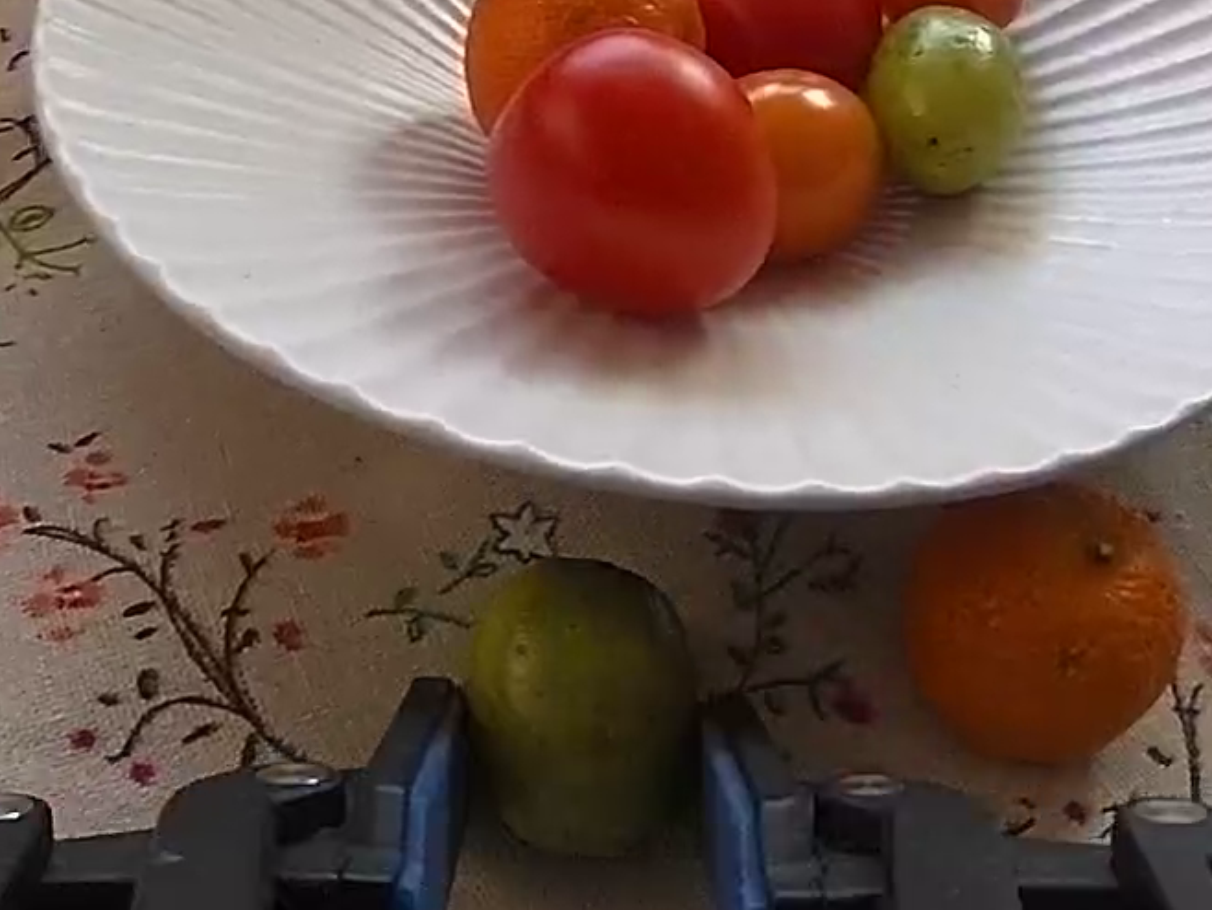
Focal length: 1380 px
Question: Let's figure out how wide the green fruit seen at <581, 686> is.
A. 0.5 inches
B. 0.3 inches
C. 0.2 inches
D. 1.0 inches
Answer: D

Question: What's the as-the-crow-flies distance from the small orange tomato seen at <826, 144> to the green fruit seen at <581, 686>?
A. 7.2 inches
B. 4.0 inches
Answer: B

